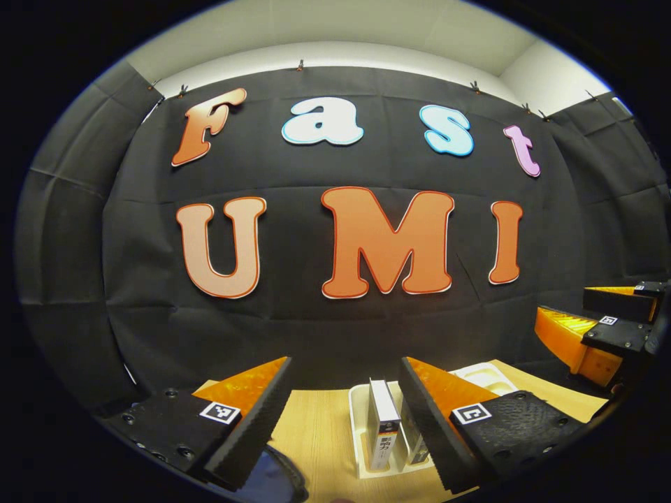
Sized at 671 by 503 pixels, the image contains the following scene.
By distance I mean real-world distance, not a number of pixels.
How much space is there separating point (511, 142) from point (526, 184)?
0.191 metres

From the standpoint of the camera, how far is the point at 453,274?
0.534m

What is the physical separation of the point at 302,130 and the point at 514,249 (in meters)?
0.738

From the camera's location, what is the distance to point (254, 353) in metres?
0.582

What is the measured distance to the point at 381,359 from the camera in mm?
567

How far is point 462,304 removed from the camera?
541mm

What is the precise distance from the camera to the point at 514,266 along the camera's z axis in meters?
0.523

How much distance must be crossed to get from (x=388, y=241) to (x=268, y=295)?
0.345 meters

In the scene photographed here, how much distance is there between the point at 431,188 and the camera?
20.85 inches

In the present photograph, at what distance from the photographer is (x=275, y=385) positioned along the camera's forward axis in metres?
0.095

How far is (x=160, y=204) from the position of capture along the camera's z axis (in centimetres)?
55.5

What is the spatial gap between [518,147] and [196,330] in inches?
52.45

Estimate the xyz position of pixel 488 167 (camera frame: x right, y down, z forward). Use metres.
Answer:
(0.464, -0.299, 0.524)

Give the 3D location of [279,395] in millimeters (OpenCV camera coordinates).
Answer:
(-32, 89, 96)

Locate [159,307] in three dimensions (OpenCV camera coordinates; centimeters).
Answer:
(-59.6, 20.7, 55.4)

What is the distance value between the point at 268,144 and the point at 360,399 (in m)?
0.750

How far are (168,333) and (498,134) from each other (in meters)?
1.396

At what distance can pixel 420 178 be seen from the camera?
1.743 feet
